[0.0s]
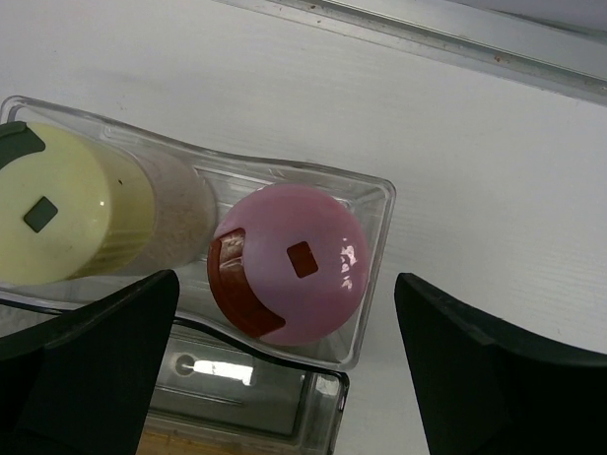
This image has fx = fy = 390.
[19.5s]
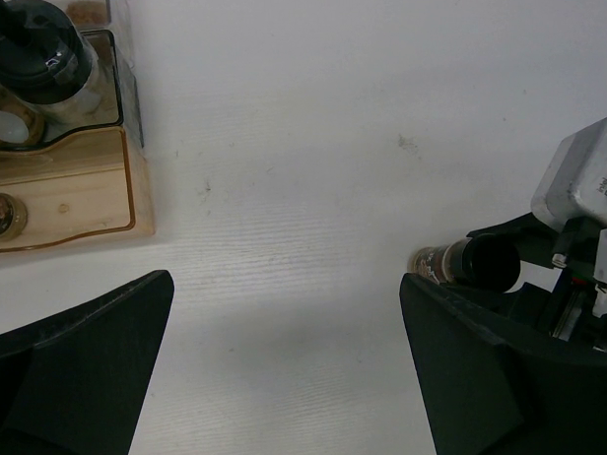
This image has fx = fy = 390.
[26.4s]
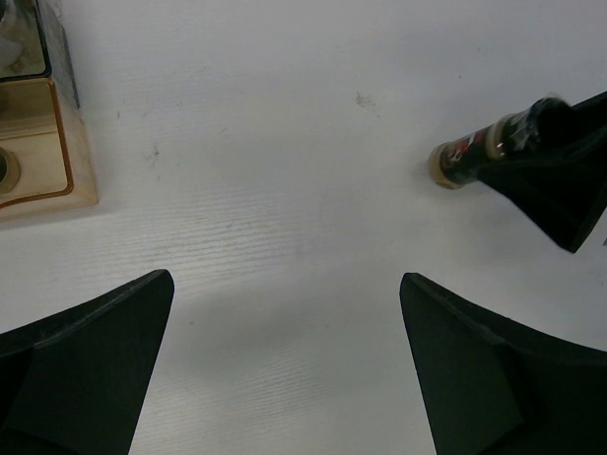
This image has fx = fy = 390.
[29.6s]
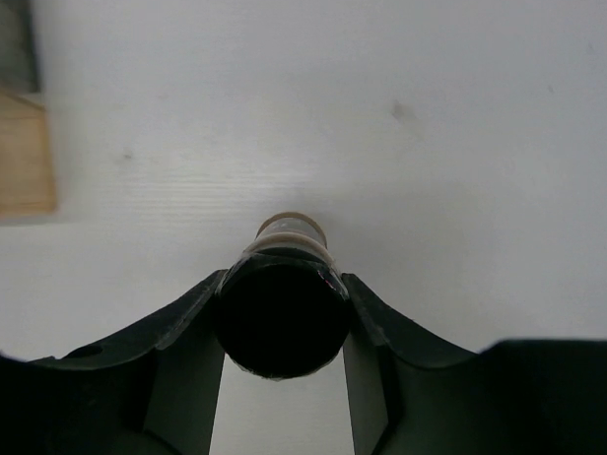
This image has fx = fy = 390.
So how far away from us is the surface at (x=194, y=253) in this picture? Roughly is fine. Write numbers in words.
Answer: Two hundred seventy-five millimetres
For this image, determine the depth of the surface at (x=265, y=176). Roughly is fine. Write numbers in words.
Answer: Two hundred seventy-five millimetres
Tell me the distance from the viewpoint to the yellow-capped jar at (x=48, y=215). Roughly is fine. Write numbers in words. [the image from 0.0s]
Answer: One hundred seven millimetres
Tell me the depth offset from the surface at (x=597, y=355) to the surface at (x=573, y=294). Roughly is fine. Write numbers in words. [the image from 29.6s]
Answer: Two hundred fifty-three millimetres
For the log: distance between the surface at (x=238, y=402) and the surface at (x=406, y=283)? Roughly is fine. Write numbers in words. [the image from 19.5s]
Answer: Two hundred forty millimetres
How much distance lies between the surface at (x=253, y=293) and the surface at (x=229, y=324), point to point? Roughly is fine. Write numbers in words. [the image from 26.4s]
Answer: Thirty-two millimetres
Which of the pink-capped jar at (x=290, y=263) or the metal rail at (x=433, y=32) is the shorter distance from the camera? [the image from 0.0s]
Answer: The pink-capped jar
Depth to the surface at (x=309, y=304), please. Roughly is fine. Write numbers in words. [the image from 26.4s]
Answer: Three hundred thirty millimetres
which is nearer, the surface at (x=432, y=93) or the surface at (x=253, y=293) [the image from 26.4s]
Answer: The surface at (x=253, y=293)
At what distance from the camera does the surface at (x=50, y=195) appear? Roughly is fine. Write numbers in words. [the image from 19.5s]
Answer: Three hundred thirty-eight millimetres
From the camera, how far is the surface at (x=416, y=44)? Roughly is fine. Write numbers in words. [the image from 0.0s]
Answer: Two hundred thirty-one millimetres
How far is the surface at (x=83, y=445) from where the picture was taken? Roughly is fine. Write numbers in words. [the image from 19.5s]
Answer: Eighty-nine millimetres
